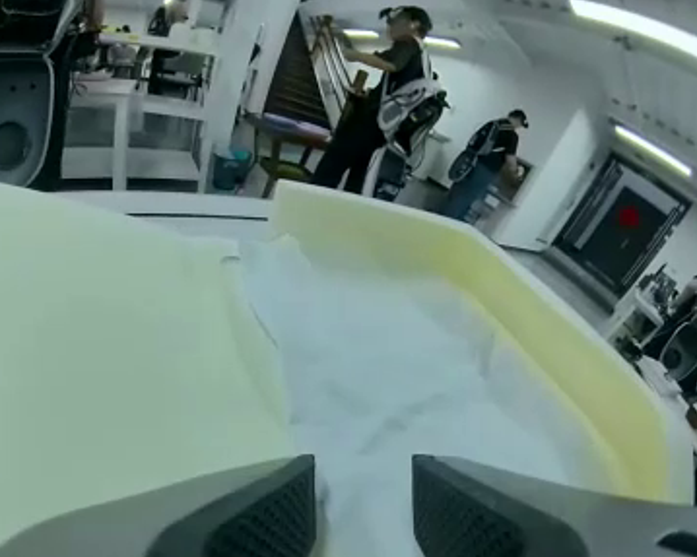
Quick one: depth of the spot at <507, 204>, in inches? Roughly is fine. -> 151 in or so.
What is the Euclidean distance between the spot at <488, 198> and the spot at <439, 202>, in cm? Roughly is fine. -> Close to 68 cm.
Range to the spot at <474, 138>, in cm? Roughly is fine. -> Roughly 336 cm.
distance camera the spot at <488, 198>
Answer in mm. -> Maybe 3769 mm.
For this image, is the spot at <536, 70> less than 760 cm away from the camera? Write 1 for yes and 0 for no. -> 1
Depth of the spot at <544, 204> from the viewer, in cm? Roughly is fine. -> Its depth is about 415 cm.
